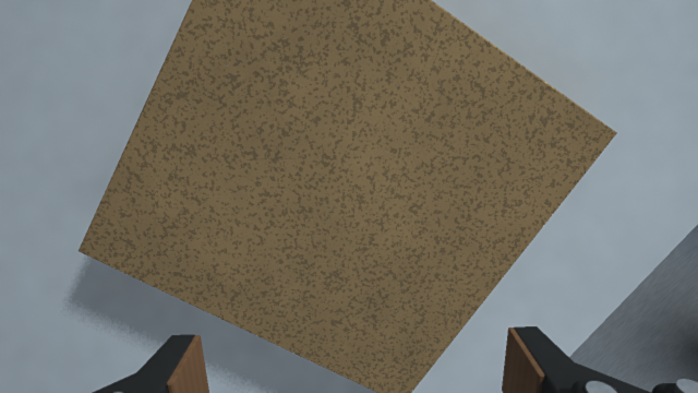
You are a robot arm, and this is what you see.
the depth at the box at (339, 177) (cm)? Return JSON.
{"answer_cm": 18.9}
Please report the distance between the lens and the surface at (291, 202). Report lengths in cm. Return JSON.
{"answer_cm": 19.1}
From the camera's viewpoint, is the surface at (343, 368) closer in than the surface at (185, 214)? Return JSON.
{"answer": false}
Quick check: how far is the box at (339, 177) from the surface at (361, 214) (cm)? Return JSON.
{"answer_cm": 2.2}
